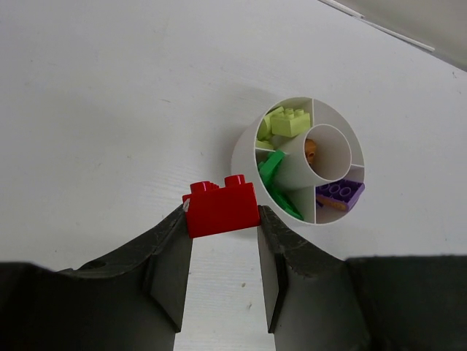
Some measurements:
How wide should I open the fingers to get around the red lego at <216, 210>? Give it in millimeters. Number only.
20

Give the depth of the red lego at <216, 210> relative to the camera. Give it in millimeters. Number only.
124

